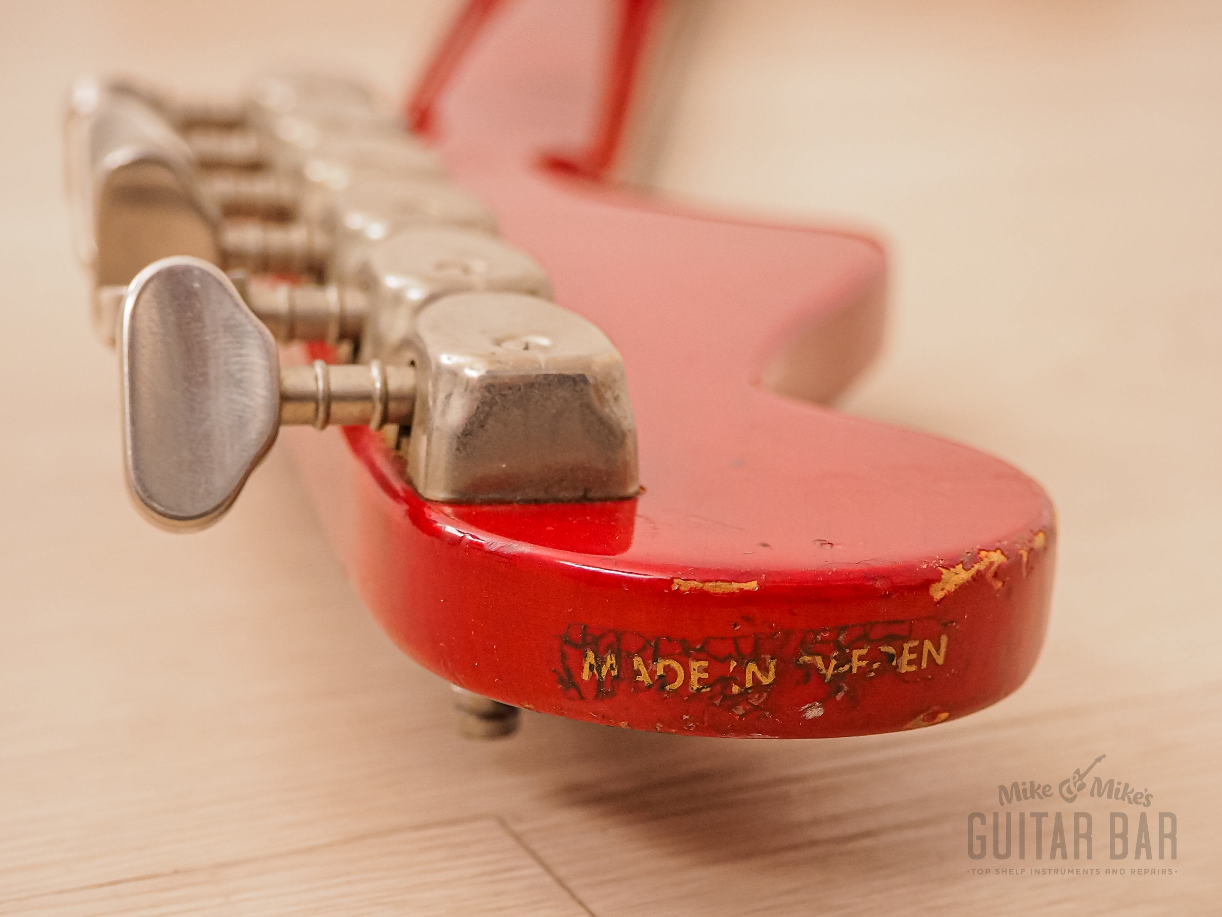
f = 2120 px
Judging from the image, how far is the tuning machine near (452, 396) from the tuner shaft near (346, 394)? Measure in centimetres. 1.0 cm.
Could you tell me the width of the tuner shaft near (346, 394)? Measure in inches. 0.2 in.
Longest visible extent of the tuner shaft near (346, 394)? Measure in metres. 0.011 m.
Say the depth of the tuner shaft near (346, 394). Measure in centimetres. 17.8 cm.
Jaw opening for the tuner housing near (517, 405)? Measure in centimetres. 1.8 cm.
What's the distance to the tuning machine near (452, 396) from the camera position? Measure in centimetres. 17.4 cm.
